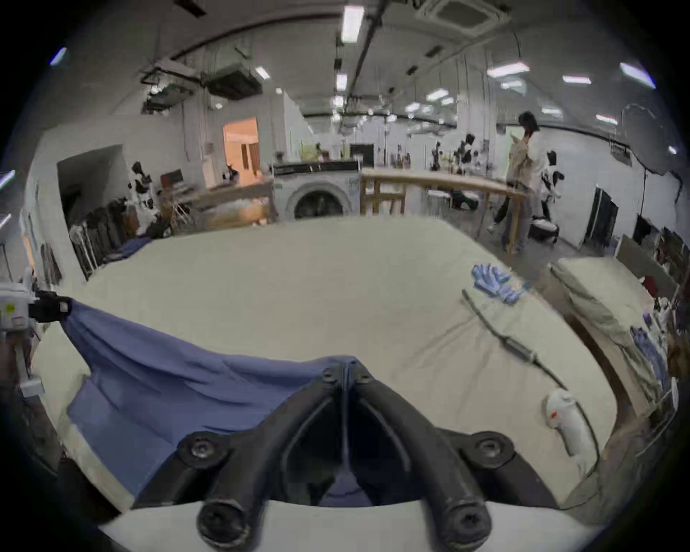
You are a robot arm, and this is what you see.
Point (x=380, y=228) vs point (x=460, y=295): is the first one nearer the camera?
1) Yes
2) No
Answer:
2)
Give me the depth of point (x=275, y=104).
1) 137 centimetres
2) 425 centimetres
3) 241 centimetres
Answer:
2)
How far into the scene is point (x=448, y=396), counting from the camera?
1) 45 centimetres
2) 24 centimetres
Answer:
2)
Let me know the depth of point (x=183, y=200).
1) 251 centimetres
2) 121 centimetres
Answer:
2)
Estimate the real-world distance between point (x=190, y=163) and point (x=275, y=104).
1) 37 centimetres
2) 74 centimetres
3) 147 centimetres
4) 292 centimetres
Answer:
4)
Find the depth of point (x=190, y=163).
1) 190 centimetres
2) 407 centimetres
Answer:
2)
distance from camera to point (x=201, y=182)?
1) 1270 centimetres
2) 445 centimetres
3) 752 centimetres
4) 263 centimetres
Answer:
2)
